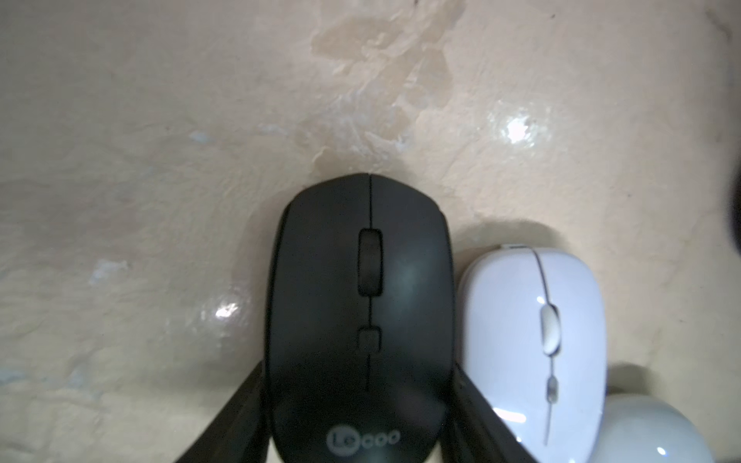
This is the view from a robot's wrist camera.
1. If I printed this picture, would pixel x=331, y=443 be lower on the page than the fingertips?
Yes.
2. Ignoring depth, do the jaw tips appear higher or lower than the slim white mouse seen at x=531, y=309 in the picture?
Lower.
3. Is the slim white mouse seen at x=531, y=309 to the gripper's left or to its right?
Right.
